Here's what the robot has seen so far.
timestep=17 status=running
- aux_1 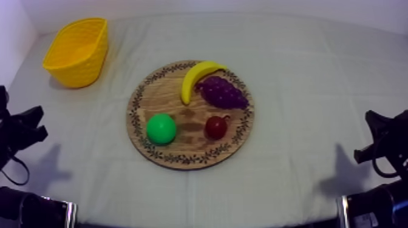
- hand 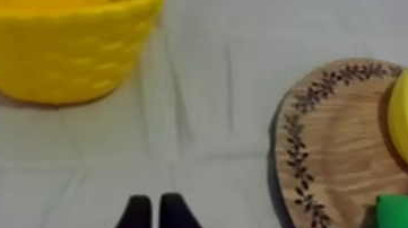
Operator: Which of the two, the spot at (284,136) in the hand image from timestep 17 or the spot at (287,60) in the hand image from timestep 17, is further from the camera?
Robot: The spot at (287,60) in the hand image from timestep 17
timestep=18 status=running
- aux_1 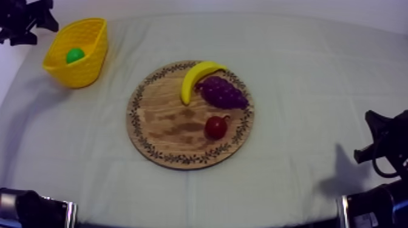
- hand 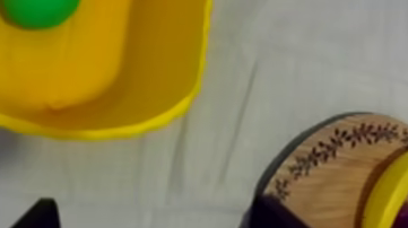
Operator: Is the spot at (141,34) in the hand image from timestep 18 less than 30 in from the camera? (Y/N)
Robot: Y
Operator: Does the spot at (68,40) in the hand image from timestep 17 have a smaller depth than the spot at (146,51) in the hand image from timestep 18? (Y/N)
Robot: Y
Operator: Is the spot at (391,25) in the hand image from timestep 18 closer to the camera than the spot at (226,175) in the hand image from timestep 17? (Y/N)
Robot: N
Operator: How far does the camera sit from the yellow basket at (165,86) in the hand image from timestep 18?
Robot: 12.7 in
